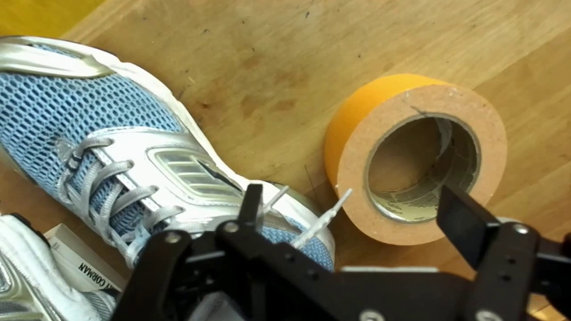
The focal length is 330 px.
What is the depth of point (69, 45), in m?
0.181
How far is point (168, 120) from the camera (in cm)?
19.6
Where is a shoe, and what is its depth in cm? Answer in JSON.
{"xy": [104, 141], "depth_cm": 16.9}
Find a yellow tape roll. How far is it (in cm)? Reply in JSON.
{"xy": [399, 99], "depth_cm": 20.0}
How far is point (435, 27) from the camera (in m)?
0.233
